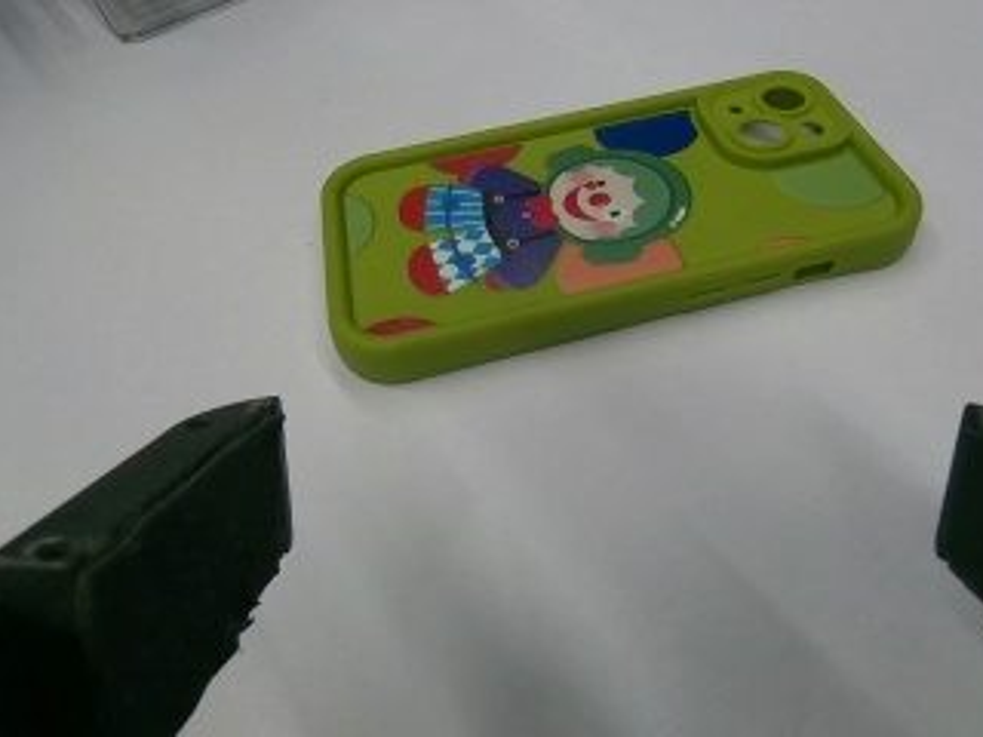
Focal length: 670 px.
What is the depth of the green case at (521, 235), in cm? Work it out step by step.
True size: about 14.8 cm
Edge pixels: (329, 282), (879, 149)
Size in the image = sqrt((879 - 329)^2 + (282 - 149)^2) = 566 px
Depth = focal length * true size / size in the image = 670 * 14.8 / 566 = 17.5 cm
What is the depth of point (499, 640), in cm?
12.4
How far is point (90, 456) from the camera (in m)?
0.16
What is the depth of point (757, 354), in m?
0.16
